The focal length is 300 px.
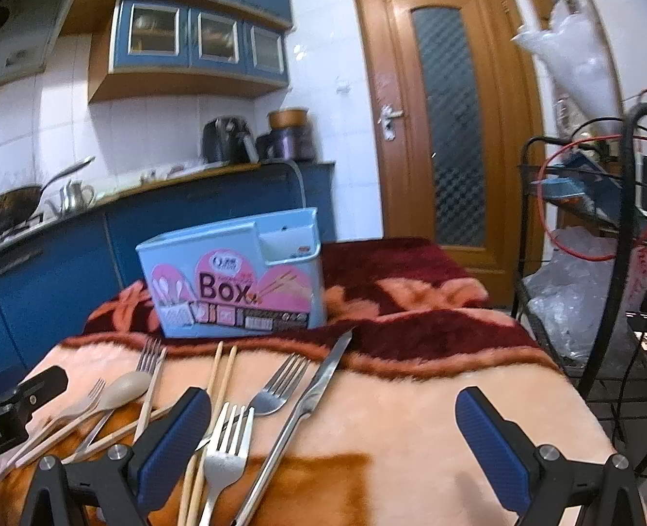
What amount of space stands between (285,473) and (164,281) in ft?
0.739

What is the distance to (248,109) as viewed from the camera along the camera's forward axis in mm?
1711

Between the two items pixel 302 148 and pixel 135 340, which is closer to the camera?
pixel 135 340

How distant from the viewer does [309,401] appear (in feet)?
0.556

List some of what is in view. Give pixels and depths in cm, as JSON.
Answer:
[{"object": "table knife", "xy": [292, 424], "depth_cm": 15.1}]

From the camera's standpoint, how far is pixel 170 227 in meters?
0.850

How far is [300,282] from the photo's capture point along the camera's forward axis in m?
0.267

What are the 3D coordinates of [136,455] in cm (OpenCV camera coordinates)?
(-5.3, 5.0, 5.6)

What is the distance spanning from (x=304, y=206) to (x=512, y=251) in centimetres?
104.9

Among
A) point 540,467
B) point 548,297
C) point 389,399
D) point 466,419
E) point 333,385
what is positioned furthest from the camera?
point 548,297

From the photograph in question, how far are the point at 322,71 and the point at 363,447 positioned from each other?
1.799 m

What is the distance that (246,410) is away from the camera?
0.174 meters

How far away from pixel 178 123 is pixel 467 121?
1.418 meters

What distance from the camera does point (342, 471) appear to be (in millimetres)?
124

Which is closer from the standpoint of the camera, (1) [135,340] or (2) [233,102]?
(1) [135,340]

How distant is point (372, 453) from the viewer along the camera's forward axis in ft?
0.439

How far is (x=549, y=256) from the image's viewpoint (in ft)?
3.784

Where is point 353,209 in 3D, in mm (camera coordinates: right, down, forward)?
(169, -303, 1665)
